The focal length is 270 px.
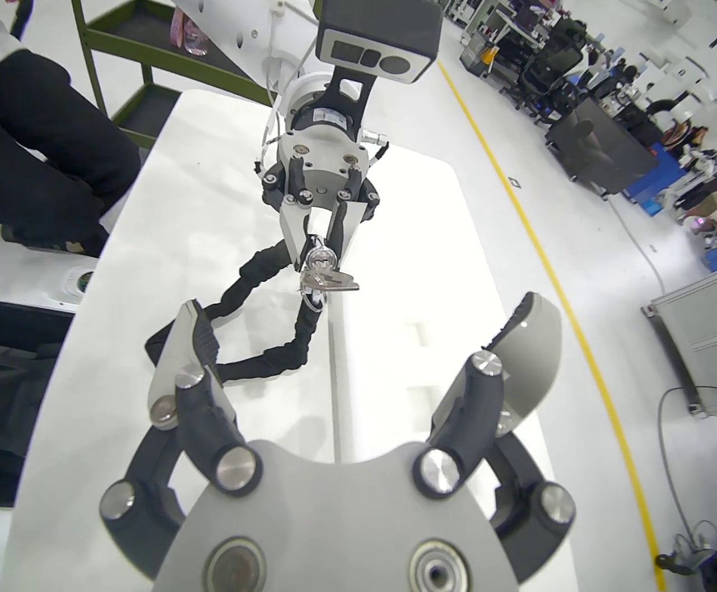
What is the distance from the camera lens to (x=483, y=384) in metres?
0.073

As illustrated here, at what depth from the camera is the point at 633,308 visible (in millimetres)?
1986

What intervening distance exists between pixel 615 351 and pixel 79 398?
97.44 inches

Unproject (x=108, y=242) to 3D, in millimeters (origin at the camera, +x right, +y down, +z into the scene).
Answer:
(-284, -51, 309)

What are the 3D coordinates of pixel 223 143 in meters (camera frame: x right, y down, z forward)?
(-0.207, -0.234, 0.439)

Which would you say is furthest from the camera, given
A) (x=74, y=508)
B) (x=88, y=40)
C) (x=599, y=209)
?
(x=599, y=209)

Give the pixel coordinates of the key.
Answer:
(331,281)

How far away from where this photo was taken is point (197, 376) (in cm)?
7.8

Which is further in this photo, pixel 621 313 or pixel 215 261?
pixel 621 313

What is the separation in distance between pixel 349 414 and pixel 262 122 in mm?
514

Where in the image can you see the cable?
(264, 360)

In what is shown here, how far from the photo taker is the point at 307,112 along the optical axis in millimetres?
236

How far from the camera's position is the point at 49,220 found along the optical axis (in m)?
0.463

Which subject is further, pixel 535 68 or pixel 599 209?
pixel 535 68

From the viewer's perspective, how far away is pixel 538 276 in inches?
66.68

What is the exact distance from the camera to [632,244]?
2585mm

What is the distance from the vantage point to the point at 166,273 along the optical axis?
31.7 centimetres

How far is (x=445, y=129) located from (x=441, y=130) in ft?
0.271

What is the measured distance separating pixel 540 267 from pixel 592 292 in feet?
1.698
